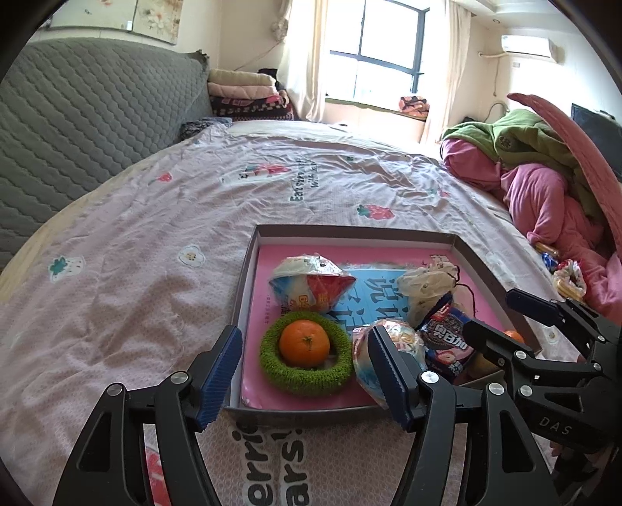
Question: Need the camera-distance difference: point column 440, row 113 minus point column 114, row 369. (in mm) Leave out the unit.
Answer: 1943

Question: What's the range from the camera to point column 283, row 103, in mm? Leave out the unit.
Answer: 1522

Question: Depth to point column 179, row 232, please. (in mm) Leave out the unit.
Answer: 297

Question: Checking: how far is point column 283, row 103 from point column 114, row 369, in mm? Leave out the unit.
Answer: 1917

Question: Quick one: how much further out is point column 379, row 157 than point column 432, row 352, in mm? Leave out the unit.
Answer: 554

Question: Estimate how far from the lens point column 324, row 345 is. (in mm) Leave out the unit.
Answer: 170

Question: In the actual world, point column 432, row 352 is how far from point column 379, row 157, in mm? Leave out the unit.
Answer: 720

